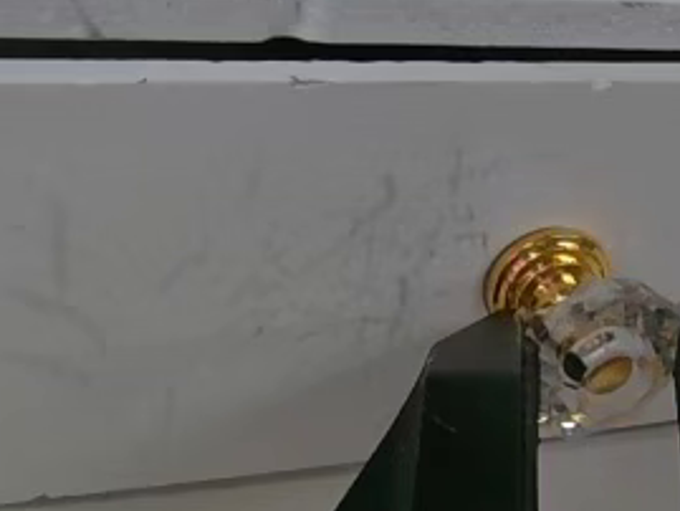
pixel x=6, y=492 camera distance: 119 mm
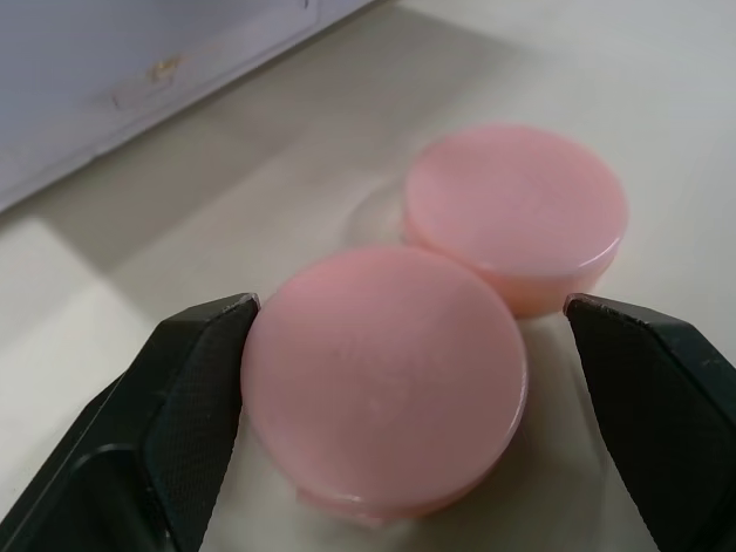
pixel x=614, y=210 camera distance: 106 mm
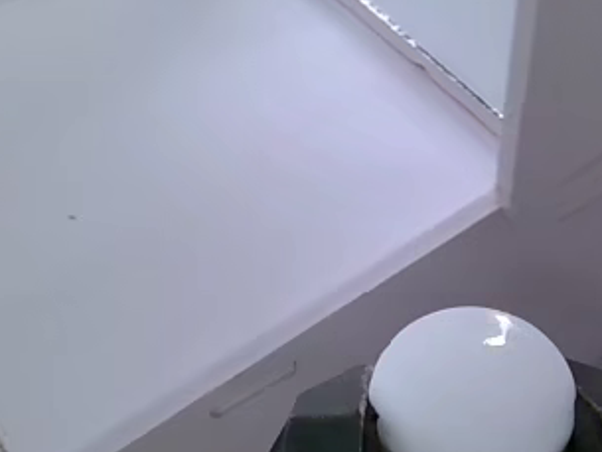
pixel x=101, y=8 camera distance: 232 mm
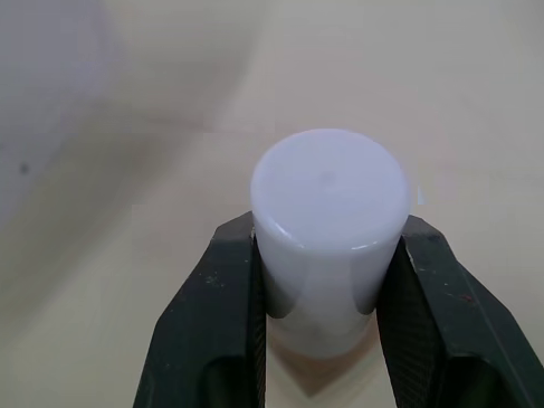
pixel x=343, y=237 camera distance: 66 mm
